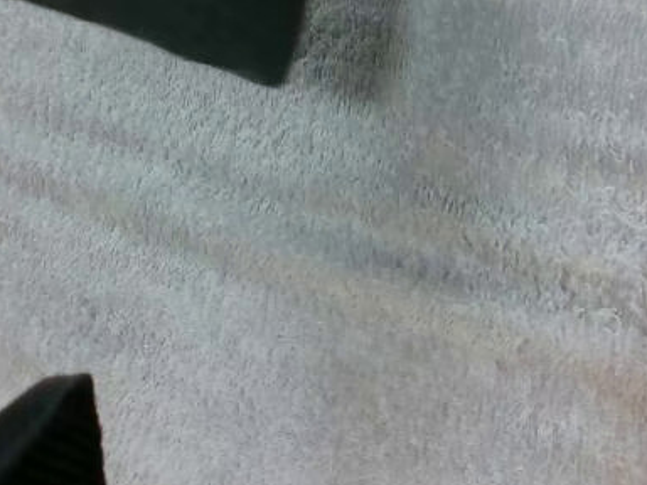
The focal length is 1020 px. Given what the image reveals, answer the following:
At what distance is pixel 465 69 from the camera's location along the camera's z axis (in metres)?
0.36

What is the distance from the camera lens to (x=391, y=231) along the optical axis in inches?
14.17

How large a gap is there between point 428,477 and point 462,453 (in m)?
0.01

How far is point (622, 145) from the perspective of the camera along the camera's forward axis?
1.067ft

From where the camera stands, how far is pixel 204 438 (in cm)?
38.2

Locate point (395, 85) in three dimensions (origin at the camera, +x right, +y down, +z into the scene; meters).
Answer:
(0.026, -0.057, 0.369)

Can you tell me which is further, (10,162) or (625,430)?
(10,162)

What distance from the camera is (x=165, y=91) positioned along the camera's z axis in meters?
0.42

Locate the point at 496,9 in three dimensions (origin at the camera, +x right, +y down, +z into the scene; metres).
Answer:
(0.060, -0.082, 0.355)

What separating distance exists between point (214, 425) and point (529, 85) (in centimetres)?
16.7

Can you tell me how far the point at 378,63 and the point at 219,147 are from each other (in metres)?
0.07

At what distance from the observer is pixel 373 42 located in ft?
1.24

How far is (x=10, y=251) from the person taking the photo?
446 mm

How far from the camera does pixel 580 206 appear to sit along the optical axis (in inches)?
12.92

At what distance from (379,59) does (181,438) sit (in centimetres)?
15.9

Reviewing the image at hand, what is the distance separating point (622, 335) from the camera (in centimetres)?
31.6

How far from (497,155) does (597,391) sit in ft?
0.28

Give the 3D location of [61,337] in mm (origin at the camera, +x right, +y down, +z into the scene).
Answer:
(-107, 39, 424)

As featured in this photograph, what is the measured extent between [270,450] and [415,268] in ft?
0.27

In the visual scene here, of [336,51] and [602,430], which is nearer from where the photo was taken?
[602,430]
